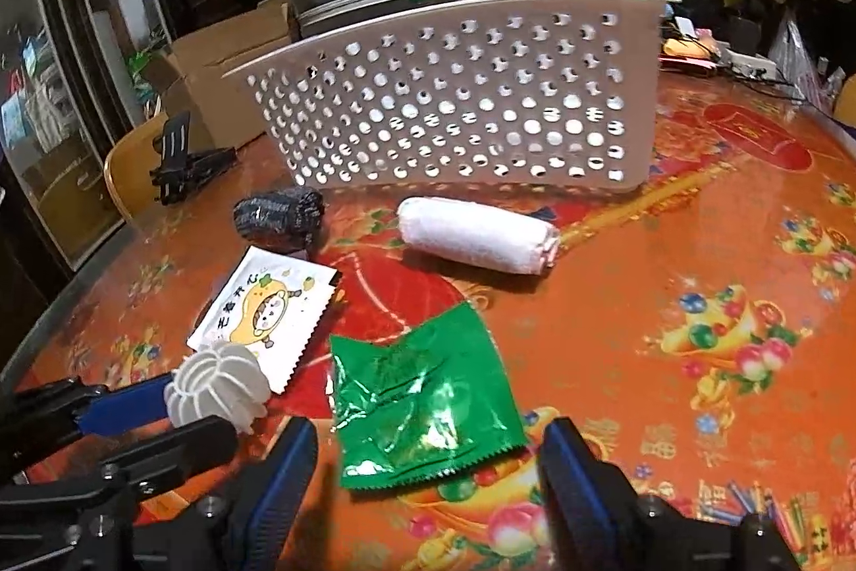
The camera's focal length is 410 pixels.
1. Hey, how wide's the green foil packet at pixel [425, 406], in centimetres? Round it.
Roughly 6 centimetres.
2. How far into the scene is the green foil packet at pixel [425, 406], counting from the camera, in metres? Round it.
Roughly 0.14 metres.
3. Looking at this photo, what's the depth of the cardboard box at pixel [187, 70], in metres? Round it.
Roughly 0.40 metres.
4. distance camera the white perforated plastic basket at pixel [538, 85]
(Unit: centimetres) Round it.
Roughly 18 centimetres.
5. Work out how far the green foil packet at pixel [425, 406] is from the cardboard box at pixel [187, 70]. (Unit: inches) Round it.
Roughly 22 inches.
